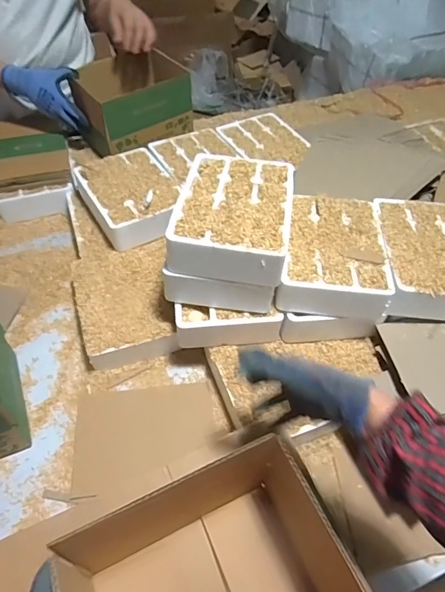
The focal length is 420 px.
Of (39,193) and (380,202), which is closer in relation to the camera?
(380,202)

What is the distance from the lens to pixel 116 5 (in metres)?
0.97

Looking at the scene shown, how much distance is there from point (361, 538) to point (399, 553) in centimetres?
5.7

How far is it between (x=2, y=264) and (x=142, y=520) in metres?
0.67

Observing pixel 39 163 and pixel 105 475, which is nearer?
pixel 105 475

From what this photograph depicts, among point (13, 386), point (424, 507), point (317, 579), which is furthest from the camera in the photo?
point (13, 386)

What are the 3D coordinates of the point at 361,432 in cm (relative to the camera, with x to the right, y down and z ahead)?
(14.4, 14.1, 43.2)

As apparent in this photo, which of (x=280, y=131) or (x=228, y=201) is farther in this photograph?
(x=280, y=131)

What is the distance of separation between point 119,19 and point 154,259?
1.939ft

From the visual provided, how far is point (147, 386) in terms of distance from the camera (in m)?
0.79

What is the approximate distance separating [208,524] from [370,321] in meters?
0.43

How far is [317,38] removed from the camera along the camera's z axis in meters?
1.97

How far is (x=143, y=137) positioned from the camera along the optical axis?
1.06 meters

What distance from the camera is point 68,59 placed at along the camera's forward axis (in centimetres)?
111.0

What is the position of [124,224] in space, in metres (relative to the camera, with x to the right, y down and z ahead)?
(-0.200, -0.146, 0.854)

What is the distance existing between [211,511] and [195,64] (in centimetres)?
203.9

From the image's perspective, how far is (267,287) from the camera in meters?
0.67

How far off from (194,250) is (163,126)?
599 millimetres

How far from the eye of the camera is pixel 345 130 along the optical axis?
1.20 m

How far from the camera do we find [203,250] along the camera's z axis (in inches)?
24.37

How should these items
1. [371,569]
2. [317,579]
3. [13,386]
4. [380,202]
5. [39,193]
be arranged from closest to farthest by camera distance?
1. [317,579]
2. [371,569]
3. [13,386]
4. [380,202]
5. [39,193]

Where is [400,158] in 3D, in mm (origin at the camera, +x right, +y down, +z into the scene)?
(444, -345, 1046)

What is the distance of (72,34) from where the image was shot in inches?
43.12
